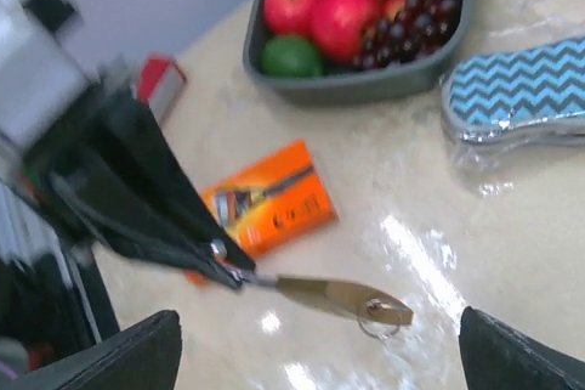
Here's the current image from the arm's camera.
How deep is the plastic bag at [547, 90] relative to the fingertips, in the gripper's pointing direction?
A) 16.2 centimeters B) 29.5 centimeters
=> B
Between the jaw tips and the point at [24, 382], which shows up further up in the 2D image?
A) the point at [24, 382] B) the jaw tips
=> B
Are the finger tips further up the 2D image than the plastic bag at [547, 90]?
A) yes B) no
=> B
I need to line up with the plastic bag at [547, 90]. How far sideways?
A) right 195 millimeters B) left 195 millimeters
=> A
